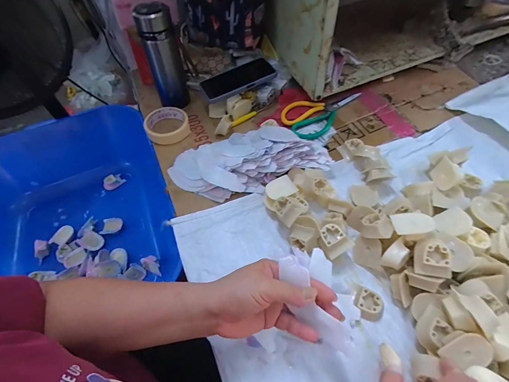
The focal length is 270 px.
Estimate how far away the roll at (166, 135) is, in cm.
58.5
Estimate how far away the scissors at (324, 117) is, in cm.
58.5
